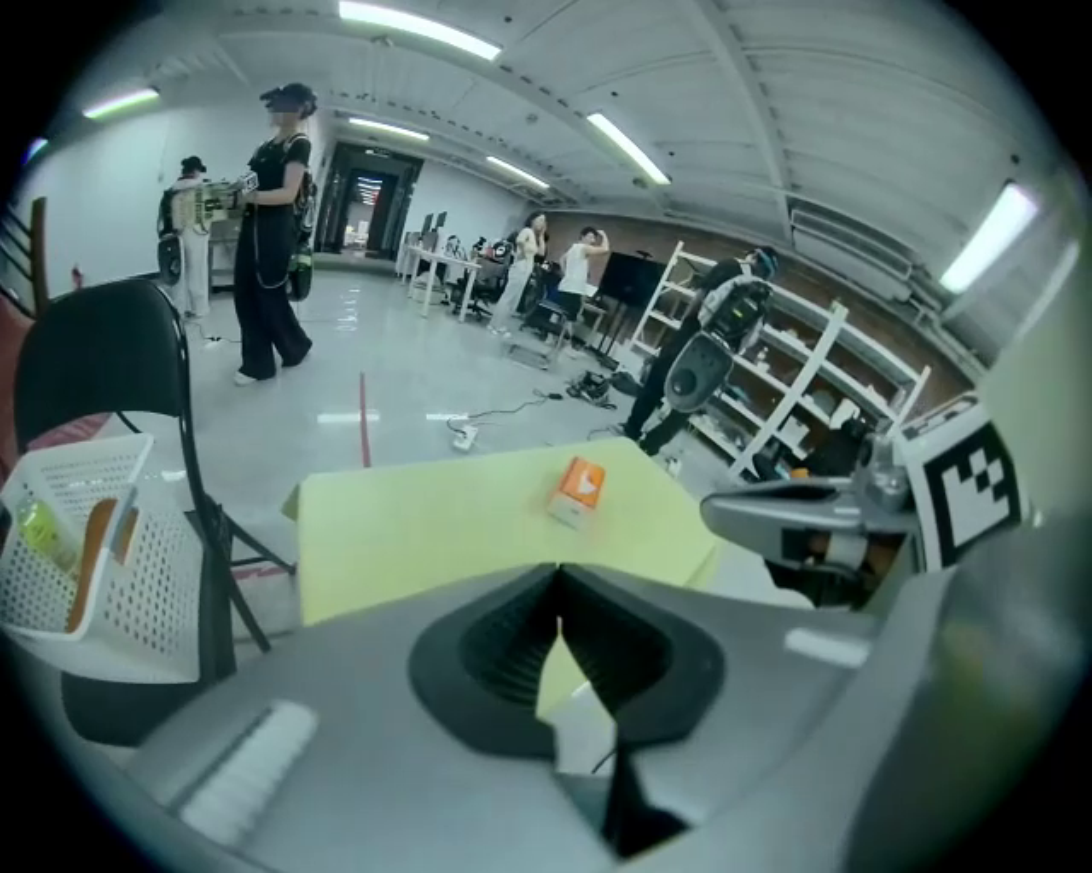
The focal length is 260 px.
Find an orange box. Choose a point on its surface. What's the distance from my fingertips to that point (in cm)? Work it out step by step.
Where the fingertips would meet: pixel (572, 554), depth ~ 11.0 cm
Orange box: pixel (574, 502), depth ~ 50.5 cm
Forward = object depth - fingertip depth = 50.5 - 11.0 = 39.5 cm
Right of the fingertips ~ 3.2 cm
Down from the fingertips ~ 7.9 cm
Total distance = sqrt(forward**2 + right**2 + down**2) = sqrt(39.5**2 + 3.2**2 + 7.9**2) = 40.4 cm
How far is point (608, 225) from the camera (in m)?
3.87
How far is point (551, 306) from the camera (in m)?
2.33
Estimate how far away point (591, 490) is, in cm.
52.8
